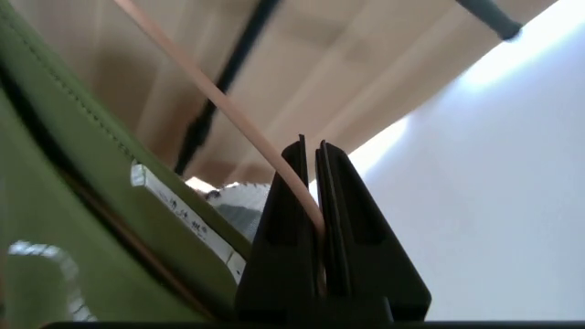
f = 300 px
Find the distance between the surface at (111, 52) and the camera. (in centimetres) -> 64.4 cm, roughly.
Find the distance between the surface at (122, 32) and the camera. (in centimetres) -> 60.4 cm, roughly.
Find the distance between the surface at (151, 57) and the camera. (in centimetres) -> 66.8 cm, roughly.
Find the distance between the surface at (345, 89) and the camera. (in centimetres) -> 85.3 cm, roughly.
Find the distance between the surface at (129, 102) and the camera. (in centimetres) -> 79.0 cm, roughly.
Find the distance between the surface at (134, 97) and the camera. (in centimetres) -> 77.3 cm, roughly.
I need to know: is the surface at (129, 53) over 37 cm from the camera? True or false? -> true
